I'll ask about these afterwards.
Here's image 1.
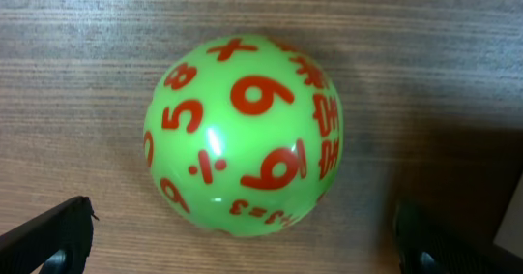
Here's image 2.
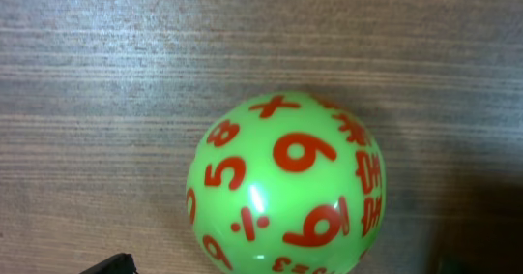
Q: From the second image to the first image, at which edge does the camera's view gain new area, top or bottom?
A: bottom
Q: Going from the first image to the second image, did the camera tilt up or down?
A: up
